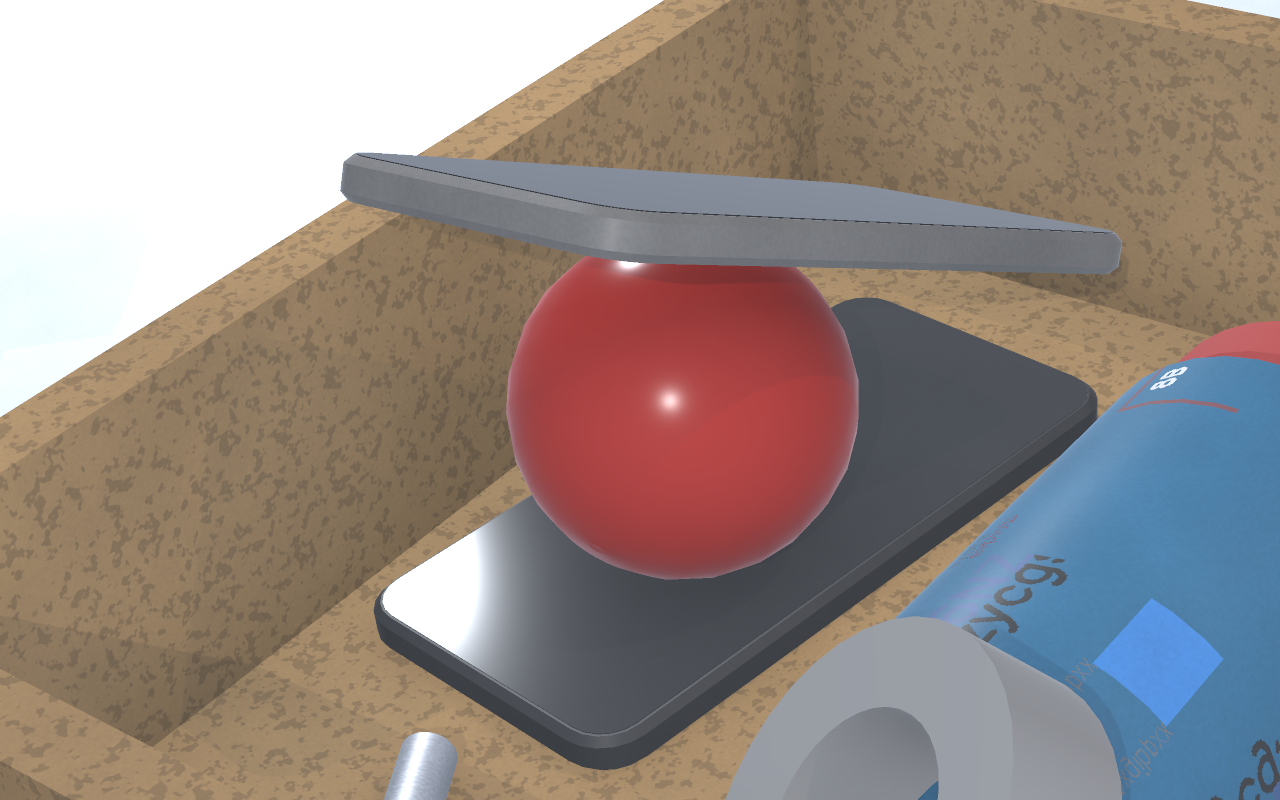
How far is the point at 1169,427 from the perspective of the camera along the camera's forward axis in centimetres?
39.5

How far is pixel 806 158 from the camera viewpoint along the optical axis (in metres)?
0.592

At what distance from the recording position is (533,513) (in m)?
0.503

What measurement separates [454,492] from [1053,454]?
0.124 meters

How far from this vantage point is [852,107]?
58.1 cm

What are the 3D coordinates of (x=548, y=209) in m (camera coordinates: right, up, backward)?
(-0.014, 0.030, -0.390)

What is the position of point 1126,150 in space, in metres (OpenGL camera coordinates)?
(0.105, 0.054, -0.538)

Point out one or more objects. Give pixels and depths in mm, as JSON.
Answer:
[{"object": "ball", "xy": [682, 412], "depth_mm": 438}]

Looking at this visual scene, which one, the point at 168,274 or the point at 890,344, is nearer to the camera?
the point at 890,344

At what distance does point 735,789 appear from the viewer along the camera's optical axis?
33.7 centimetres

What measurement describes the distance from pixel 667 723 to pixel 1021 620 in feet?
0.353

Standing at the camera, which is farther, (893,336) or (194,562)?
(893,336)

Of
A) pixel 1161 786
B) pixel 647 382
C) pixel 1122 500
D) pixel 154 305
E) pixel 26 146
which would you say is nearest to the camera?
pixel 1161 786

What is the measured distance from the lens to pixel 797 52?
1.891 ft

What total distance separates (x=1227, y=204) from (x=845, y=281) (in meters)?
0.096

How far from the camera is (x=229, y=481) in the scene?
46.3 cm

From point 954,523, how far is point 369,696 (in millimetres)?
120

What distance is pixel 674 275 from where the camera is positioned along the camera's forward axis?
1.466ft
